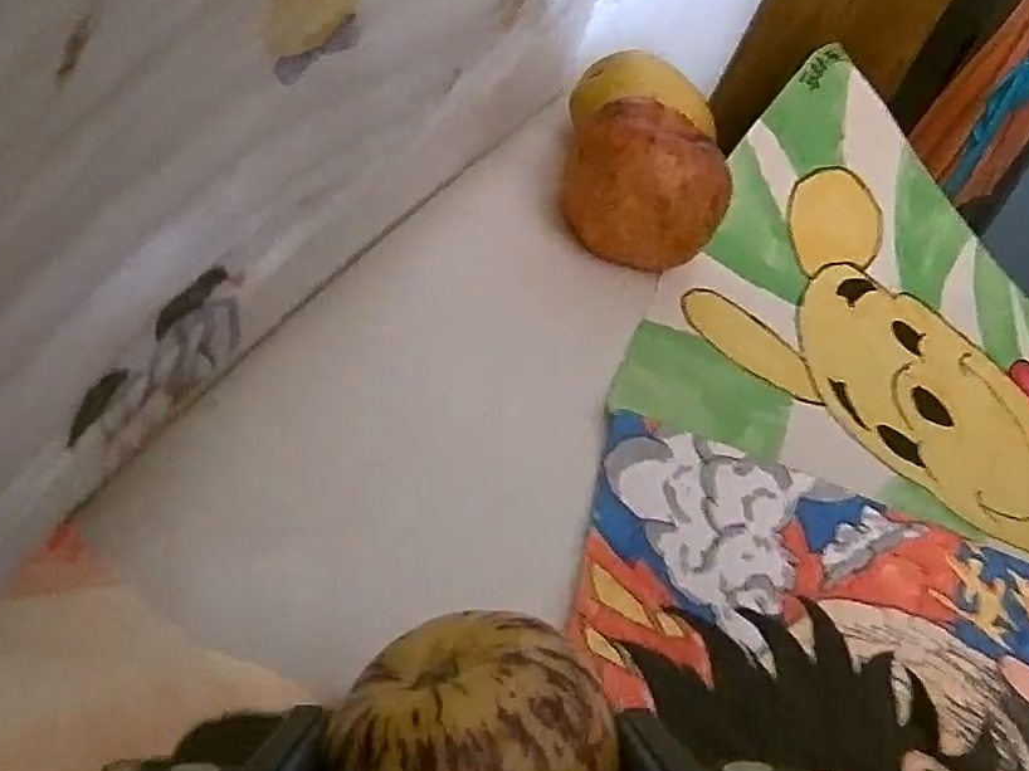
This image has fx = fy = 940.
If the small brown fruit near <640, 185> is pushed straight away from the yellow fruit near <473, 741>, which way does the small brown fruit near <640, 185> slide in the image, right or left?
=> right
If this shot were displayed mirrored, like a selfie preview, is the yellow fruit near <473, 741> on the left or right of the small brown fruit near <640, 185>?
=> right
